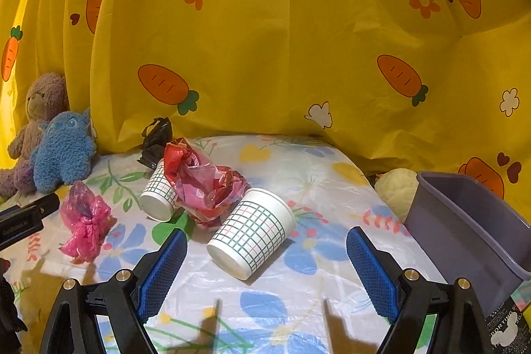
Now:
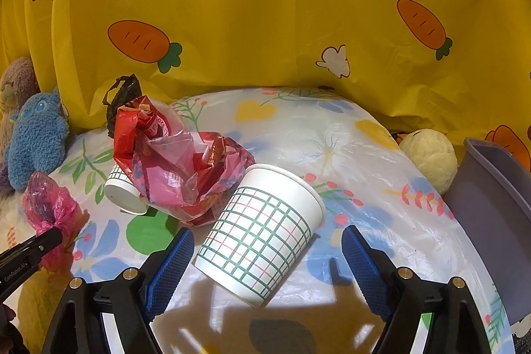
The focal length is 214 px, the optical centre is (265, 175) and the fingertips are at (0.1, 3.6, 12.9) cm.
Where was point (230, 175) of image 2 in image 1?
[235, 194]
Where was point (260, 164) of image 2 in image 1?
[256, 188]
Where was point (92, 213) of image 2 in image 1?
[121, 218]
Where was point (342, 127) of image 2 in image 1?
[321, 168]
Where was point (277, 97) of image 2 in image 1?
[273, 143]
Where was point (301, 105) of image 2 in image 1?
[291, 151]
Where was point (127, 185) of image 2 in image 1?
[160, 197]
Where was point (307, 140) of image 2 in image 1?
[292, 178]
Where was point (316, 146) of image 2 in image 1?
[298, 182]
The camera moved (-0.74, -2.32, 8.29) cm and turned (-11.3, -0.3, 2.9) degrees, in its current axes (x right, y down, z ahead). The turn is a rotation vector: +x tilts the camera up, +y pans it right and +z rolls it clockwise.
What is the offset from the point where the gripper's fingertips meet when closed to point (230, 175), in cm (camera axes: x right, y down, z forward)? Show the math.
Same point in image 1: (235, 194)
Lens distortion: small
Corrected for the turn = (235, 194) rotated by (11.3, 0.3, -2.9) degrees = (236, 153)
Parallax in y = 153 − 175 = -22 px
Pixels from centre = 153 − 175 = -22 px
Depth = (focal length × move down − pixels from centre × move ahead) / parallax = (214 × (-2.32) − (-22) × 8.29) / (-22) = (-496.48 − (-182.38)) / (-22) = -314.1 / (-22) = 14.3 cm
Right of the camera = (x − centre x) × depth / focal length = (230 − 265) × 14.3 / 214 = -2.3 cm
Down from the camera = (y − centre y) × depth / focal length = (175 − 175) × 14.3 / 214 = 0.0 cm
From the fingertips = (right, down, depth) − fingertips = (-2.3, 0.0, 14.3) − (0.1, 3.6, 12.9) = (-2.4, -3.6, 1.4) cm
Would closing now pinch that exact spot? no
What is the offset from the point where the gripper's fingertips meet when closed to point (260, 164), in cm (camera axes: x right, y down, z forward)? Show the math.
Same point in image 1: (256, 188)
Lens distortion: small
Corrected for the turn = (256, 188) rotated by (11.3, 0.3, -2.9) degrees = (257, 146)
Parallax in y = 146 − 164 = -18 px
Pixels from centre = 146 − 175 = -29 px
Depth = (focal length × move down − pixels from centre × move ahead) / parallax = (214 × (-2.32) − (-29) × 8.29) / (-18) = (-496.48 − (-240.41)) / (-18) = -256.07 / (-18) = 14.2 cm
Right of the camera = (x − centre x) × depth / focal length = (260 − 265) × 14.2 / 214 = -0.3 cm
Down from the camera = (y − centre y) × depth / focal length = (164 − 175) × 14.2 / 214 = -0.7 cm
From the fingertips = (right, down, depth) − fingertips = (-0.3, -0.7, 14.2) − (0.1, 3.6, 12.9) = (-0.4, -4.3, 1.3) cm
Would closing now pinch that exact spot? no
